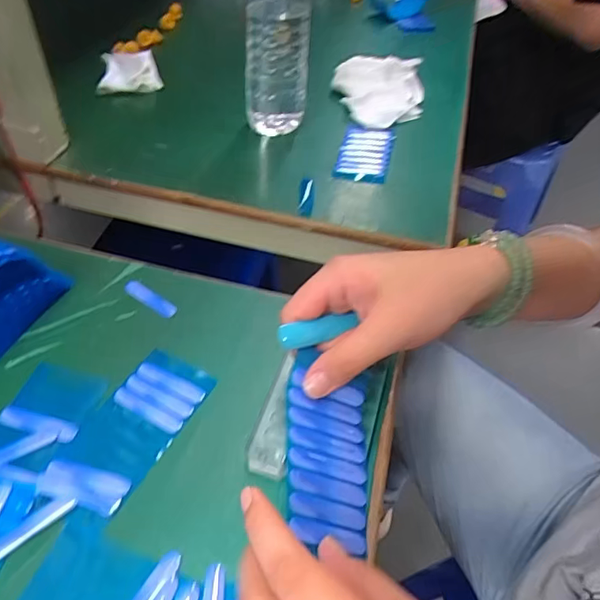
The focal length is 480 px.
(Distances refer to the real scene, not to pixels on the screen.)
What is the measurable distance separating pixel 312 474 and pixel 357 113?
1.569 feet

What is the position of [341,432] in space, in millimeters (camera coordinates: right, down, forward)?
(22, 77, 277)

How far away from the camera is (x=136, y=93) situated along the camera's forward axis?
0.636 metres

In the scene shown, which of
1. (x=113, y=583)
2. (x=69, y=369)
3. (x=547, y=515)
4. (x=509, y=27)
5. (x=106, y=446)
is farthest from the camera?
(x=509, y=27)

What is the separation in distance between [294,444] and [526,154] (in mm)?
1186

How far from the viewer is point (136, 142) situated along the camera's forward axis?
70.2 centimetres

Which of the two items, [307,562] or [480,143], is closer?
[307,562]

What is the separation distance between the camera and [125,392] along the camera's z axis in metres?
0.307

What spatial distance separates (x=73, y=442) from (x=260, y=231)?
0.269m

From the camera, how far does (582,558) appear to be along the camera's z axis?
37.6cm

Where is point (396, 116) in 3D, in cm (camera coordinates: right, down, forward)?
(11.0, -21.6, 59.8)

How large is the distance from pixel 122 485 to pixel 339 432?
5.08 inches

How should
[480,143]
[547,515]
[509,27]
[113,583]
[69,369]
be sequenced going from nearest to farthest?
[113,583], [69,369], [547,515], [509,27], [480,143]

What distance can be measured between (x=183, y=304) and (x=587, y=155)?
1.260 meters

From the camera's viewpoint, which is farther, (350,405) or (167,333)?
(167,333)

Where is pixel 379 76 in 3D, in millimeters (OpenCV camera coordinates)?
(96, -283, 641)

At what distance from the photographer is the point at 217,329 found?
35.1cm

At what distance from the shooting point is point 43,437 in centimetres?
28.0

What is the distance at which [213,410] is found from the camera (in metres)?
0.303

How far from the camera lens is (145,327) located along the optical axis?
0.348 metres

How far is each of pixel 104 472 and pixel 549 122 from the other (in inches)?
50.00

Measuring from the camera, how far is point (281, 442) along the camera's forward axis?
0.919 ft

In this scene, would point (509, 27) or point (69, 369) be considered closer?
point (69, 369)
